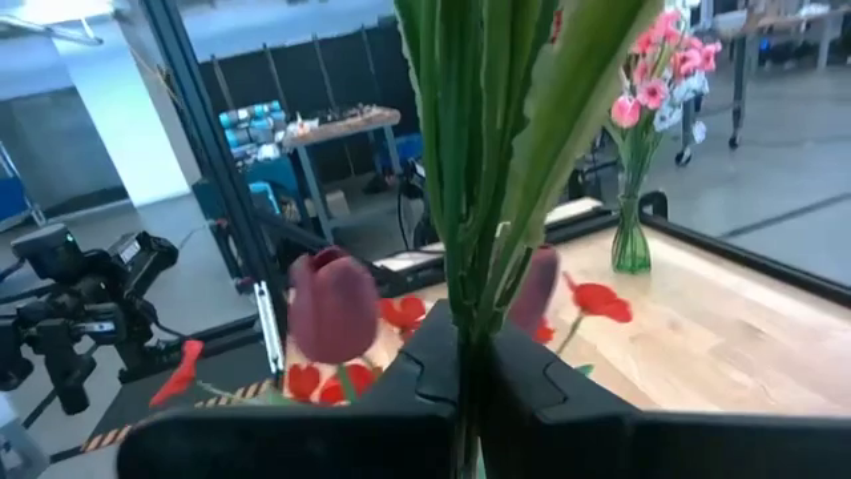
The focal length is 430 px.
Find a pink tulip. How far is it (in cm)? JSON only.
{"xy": [335, 304], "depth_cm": 15.8}
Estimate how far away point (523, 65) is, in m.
0.067
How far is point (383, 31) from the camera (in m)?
4.382
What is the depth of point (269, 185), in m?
2.570
